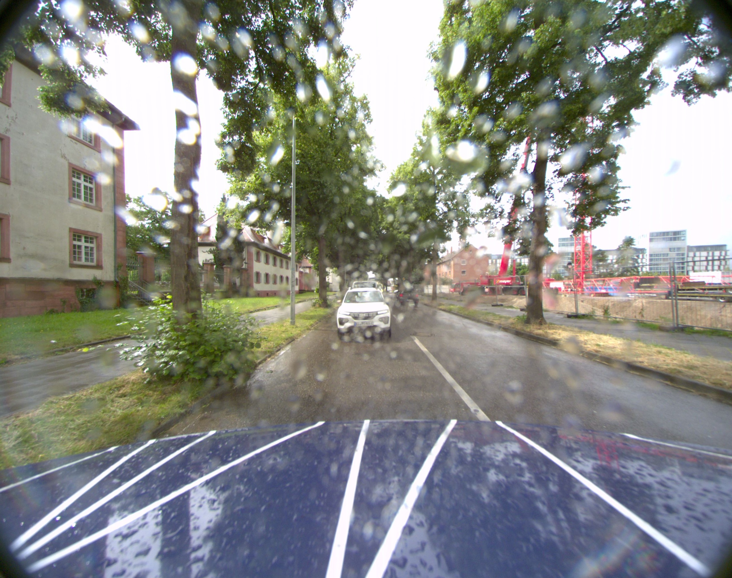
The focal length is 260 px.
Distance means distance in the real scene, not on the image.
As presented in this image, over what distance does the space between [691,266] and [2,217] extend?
24223 mm

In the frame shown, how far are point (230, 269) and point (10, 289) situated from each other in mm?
17241

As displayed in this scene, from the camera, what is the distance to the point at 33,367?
4.82m

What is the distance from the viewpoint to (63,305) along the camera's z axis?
12.8 metres

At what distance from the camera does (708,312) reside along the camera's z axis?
24.5m

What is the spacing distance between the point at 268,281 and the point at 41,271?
27.1 metres

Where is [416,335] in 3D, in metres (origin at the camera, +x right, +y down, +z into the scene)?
(1.61, 1.45, 8.47)

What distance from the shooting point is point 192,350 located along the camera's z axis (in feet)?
12.2

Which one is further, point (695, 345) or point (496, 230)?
point (496, 230)

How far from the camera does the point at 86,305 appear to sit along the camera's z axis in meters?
13.7

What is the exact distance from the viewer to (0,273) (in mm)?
10592

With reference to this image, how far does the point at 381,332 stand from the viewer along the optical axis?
725cm

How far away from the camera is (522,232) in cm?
1045

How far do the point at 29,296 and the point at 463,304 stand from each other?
25.3 metres

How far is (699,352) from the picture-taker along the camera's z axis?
5.62 metres

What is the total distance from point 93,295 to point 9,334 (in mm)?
9283

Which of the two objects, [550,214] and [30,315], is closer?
[550,214]

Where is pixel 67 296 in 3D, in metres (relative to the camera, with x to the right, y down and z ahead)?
(-15.07, 0.23, 12.91)

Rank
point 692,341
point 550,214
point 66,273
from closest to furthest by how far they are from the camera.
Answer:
point 692,341 → point 550,214 → point 66,273

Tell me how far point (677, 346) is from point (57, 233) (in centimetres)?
2379

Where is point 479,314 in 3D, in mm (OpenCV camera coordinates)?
(5826, 1190, 13328)

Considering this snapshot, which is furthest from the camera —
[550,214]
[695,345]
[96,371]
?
[550,214]

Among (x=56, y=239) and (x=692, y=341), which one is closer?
(x=692, y=341)
